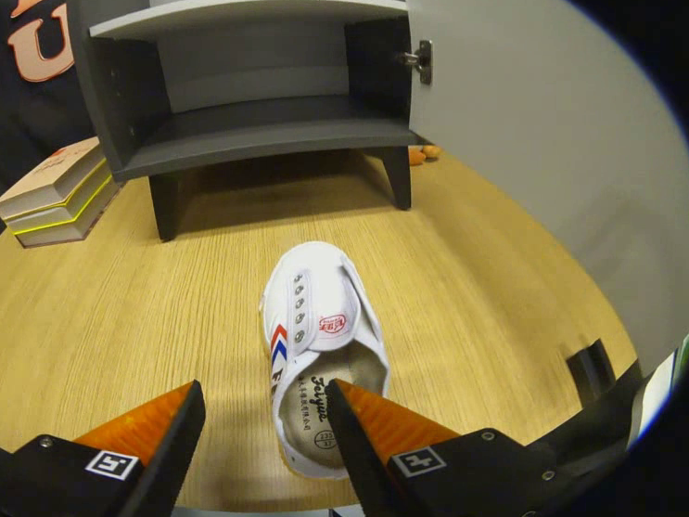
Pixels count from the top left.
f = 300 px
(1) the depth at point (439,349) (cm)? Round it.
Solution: 25 cm
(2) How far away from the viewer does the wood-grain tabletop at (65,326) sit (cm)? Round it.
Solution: 22 cm
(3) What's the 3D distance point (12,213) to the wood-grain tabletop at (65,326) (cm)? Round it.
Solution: 28 cm
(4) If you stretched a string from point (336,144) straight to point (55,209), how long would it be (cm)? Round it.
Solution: 41 cm
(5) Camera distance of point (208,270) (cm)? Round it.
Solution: 31 cm
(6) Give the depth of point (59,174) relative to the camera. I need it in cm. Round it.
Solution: 28 cm
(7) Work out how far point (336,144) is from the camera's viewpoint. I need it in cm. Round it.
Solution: 32 cm
